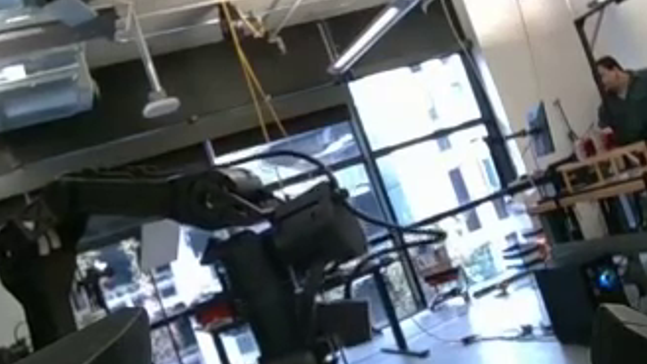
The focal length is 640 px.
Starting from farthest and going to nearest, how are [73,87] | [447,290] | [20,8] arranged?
[447,290] > [73,87] > [20,8]

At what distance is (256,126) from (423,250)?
159.7 centimetres

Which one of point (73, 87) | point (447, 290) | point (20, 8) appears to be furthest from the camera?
point (447, 290)

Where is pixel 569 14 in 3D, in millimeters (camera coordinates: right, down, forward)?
(1884, -1272, 5035)

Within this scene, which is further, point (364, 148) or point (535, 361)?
point (364, 148)

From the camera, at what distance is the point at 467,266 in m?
4.953

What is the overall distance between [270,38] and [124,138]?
4.517ft

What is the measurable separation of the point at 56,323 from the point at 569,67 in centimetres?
493.4

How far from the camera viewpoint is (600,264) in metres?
3.468

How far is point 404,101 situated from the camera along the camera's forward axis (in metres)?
5.173

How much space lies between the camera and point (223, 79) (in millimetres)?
4982

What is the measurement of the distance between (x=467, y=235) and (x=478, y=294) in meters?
0.465

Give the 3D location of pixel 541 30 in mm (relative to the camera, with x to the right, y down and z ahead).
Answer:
(1675, -1153, 5036)

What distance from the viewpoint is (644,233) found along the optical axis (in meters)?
3.285

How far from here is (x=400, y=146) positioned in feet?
16.673

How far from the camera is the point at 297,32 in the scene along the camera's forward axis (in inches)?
204.44

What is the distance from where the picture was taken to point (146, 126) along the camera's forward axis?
4.765m

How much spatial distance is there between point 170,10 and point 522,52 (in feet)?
8.637

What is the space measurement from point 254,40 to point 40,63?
5.490 feet

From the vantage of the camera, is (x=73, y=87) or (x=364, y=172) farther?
(x=364, y=172)

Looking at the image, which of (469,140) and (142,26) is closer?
(142,26)

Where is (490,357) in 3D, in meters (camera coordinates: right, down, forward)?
(1.005, 1.051, 3.790)

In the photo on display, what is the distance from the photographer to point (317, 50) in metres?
5.184
